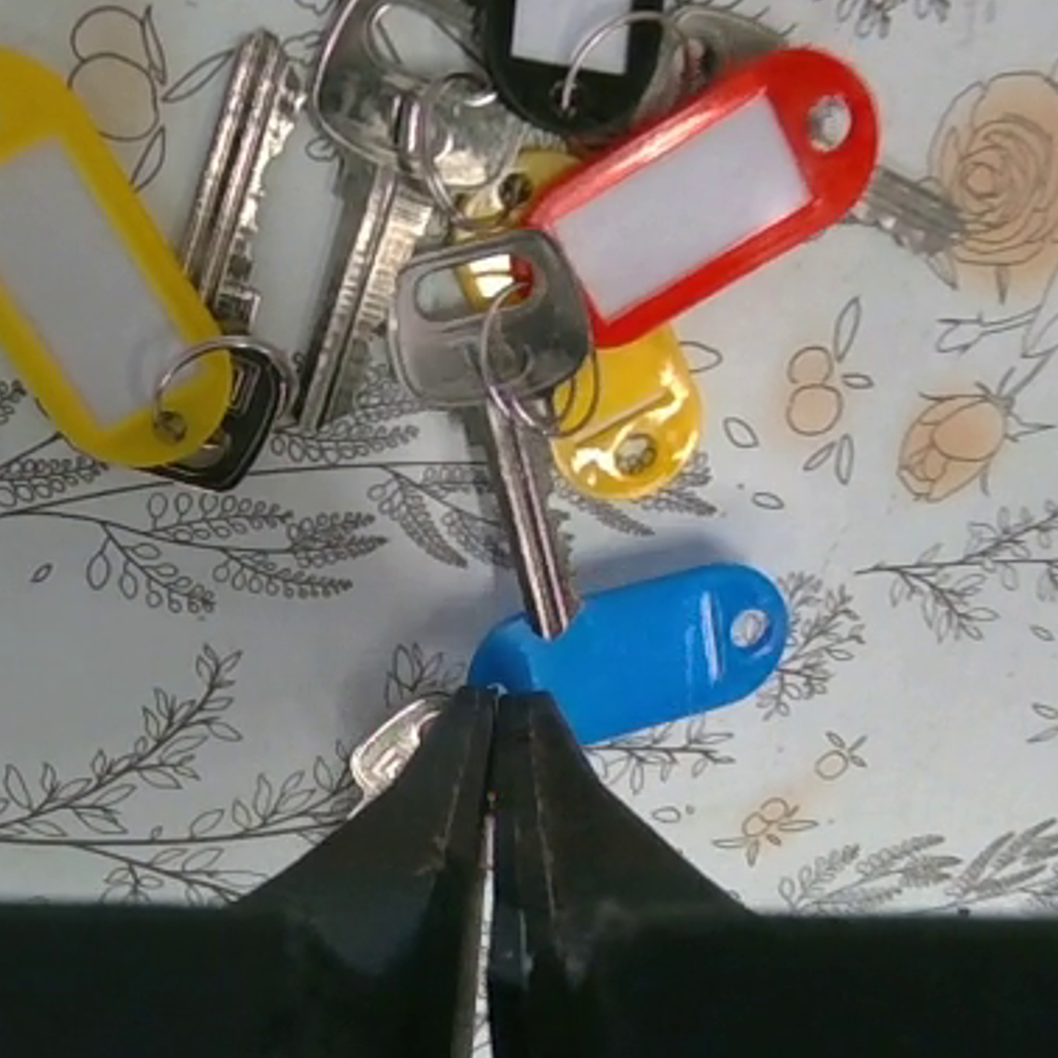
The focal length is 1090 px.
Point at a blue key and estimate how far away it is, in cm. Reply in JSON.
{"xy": [673, 647], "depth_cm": 15.8}
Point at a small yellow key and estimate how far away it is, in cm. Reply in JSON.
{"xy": [1, 172], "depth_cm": 11.7}
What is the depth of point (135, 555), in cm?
14.0
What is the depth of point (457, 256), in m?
0.133
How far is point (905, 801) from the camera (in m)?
0.195
